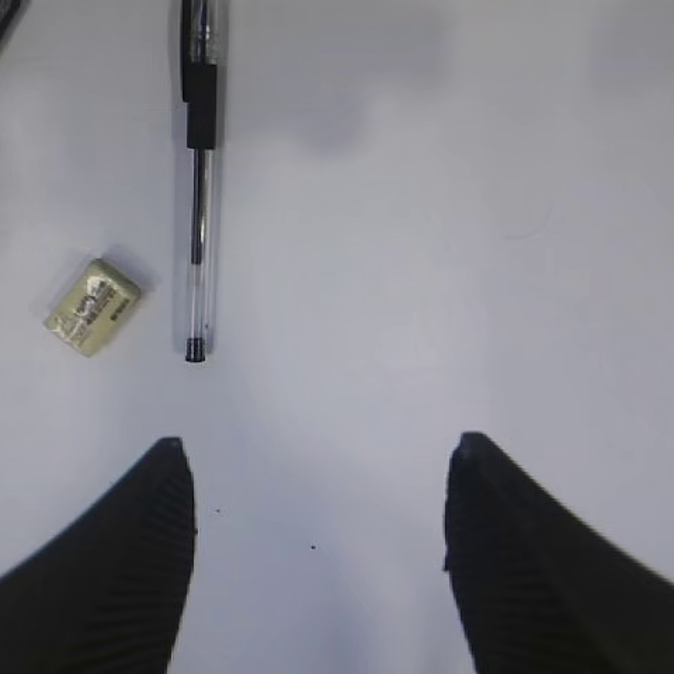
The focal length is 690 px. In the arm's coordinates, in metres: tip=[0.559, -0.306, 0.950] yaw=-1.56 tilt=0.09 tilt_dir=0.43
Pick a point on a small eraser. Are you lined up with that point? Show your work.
Small eraser: pixel (97, 308)
Spot straight below the gripper: (323, 241)
Gap right in the image ≈ -0.086 m
Gap up in the image ≈ -0.023 m
Image right, in the arm's axes = (cos(yaw), sin(yaw)) = (cos(-1.56), sin(-1.56)) = (0.011, -1.000)
Image up, in the arm's axes = (-sin(yaw), cos(yaw)) = (1.000, 0.011)
Move = gap right × image right + gap up × image up = -0.086 × (0.011, -1.000) + (-0.023) × (1.000, 0.011) = (-0.024, 0.086) m
New position = tip + move = (0.559, -0.306) + (-0.024, 0.086) = (0.535, -0.220) m
Distance to move = √((-0.024)² + 0.086²) = 0.089 m
Lined up (within 0.02 m)? 0.089 ≥ 0.02, so no
